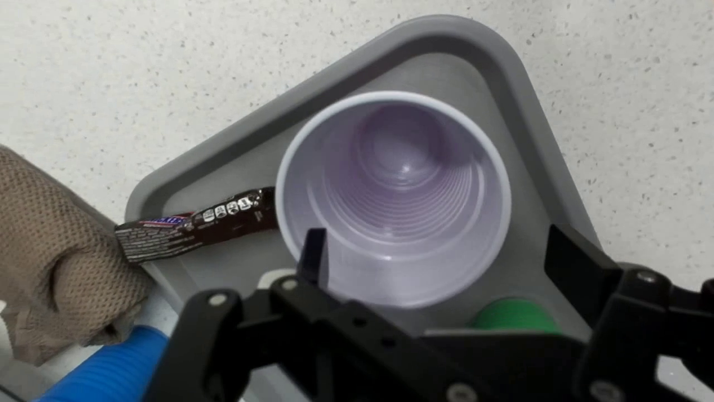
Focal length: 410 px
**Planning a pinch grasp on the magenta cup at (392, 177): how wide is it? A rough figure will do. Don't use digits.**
Nine centimetres

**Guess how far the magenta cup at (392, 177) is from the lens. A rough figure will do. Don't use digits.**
Twenty-eight centimetres

